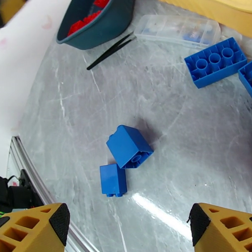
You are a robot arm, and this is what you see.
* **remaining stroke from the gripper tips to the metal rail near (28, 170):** 25.8 centimetres
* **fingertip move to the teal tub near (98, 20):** Left by 4.6 centimetres, up by 12.4 centimetres, forward by 21.5 centimetres
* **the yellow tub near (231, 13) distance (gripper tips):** 19.2 centimetres
